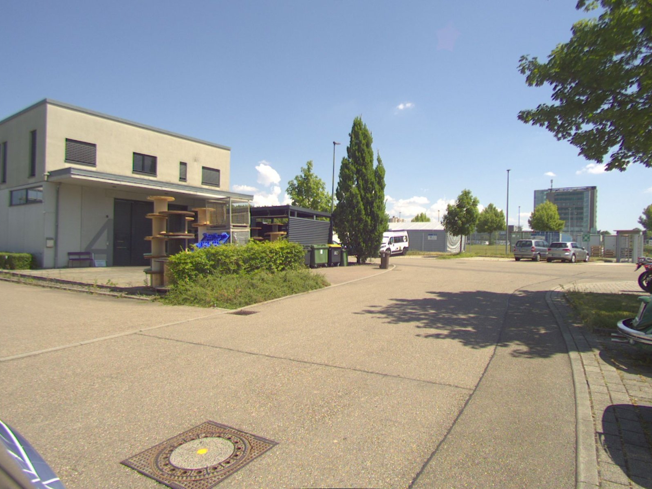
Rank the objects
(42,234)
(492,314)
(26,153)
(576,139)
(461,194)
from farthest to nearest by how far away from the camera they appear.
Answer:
(461,194), (26,153), (42,234), (576,139), (492,314)

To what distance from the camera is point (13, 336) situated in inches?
269

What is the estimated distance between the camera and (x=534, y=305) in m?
9.40

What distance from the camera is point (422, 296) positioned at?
11328 millimetres

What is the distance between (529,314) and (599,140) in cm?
461

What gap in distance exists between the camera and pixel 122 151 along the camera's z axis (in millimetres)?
26165

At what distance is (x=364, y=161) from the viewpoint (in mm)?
25492

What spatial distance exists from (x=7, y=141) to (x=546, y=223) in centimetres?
8089

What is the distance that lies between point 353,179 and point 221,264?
48.7 ft

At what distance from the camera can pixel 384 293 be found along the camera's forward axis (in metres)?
12.1

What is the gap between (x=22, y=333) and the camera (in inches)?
275

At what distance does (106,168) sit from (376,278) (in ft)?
61.1

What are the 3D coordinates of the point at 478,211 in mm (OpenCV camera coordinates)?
(14242, -2998, 37312)

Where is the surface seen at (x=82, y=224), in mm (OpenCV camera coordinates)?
(-14273, -1149, 24412)

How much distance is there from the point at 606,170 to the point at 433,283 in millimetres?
6735

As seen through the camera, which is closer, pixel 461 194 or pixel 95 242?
pixel 95 242

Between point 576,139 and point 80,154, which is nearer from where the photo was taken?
point 576,139

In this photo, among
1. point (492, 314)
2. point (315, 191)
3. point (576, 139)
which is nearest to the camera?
point (492, 314)

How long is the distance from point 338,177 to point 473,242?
1877cm

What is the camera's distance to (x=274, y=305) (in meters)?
10.0

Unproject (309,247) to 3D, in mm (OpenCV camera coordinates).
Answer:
(-881, 136, 23182)

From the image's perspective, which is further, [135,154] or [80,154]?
[135,154]

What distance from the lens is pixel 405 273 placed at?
67.2ft
